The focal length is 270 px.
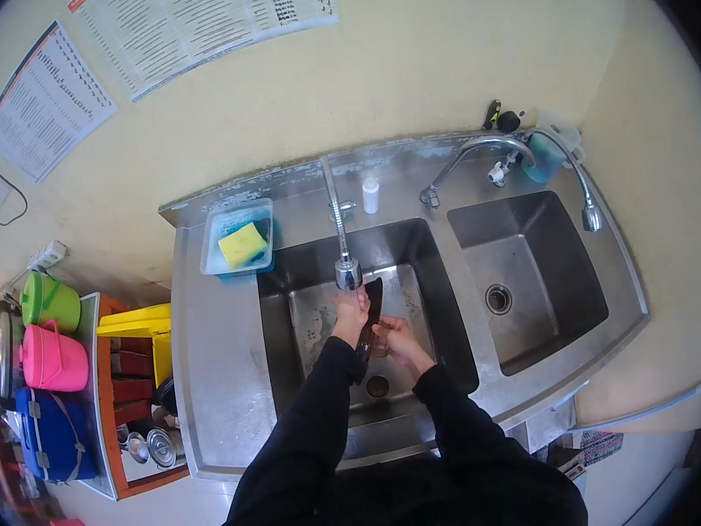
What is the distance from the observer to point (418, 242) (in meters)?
0.777

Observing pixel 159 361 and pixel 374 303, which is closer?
pixel 374 303

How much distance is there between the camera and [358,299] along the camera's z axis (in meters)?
0.505

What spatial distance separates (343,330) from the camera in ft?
1.519

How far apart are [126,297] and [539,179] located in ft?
6.046

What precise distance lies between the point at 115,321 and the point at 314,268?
765mm

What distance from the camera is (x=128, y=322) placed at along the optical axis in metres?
0.580

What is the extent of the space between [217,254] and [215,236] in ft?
0.190

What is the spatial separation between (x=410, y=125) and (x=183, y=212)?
66.5cm

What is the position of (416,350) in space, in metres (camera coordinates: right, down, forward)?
(0.119, 0.156, 0.458)

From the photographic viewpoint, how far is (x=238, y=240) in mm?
618

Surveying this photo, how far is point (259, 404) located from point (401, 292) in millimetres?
590

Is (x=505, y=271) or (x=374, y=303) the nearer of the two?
(x=374, y=303)

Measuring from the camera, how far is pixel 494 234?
933 millimetres

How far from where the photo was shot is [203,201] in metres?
0.643

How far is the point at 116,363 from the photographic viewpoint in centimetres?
95.9

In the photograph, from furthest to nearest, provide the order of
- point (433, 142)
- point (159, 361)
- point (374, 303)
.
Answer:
point (159, 361) → point (433, 142) → point (374, 303)

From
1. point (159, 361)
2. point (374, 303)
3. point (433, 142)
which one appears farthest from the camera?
point (159, 361)

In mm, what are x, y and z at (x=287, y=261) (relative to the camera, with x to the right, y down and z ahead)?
(-210, -4, 895)

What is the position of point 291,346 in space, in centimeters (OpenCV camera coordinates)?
(-19.2, 27.4, 84.4)

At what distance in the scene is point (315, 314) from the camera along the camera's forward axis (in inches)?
35.77

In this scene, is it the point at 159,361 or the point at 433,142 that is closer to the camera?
the point at 433,142

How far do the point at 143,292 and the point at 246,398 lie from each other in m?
0.935
